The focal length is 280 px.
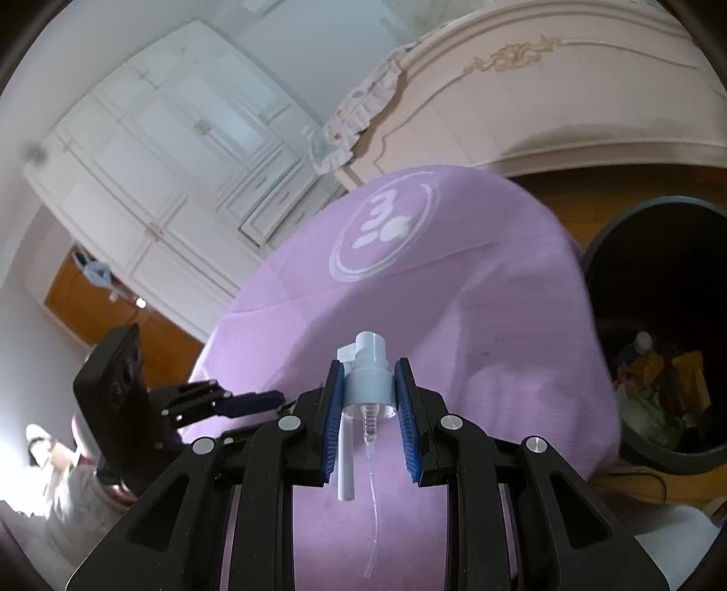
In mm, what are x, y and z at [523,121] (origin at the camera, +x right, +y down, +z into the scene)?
(489, -561, 637)

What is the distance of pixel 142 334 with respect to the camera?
2291 mm

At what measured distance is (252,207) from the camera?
2043 mm

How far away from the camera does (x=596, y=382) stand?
0.084 meters

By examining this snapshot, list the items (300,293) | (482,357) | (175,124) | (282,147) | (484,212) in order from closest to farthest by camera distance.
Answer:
(482,357) < (484,212) < (300,293) < (175,124) < (282,147)

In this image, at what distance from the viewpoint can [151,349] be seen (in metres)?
2.354

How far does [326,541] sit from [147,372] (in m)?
3.323

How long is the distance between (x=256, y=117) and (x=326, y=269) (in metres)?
2.455

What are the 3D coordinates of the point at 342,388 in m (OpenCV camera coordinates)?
(-0.010, 0.037, 0.117)

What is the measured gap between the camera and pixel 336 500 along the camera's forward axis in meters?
0.129

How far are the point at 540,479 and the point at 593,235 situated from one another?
93.6 centimetres

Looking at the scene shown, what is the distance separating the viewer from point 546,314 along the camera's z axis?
11.5 centimetres

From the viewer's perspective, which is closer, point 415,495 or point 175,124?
point 415,495

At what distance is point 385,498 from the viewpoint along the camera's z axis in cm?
11.2

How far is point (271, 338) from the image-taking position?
1.028ft

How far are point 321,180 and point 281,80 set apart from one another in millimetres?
1181

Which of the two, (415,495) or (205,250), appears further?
(205,250)
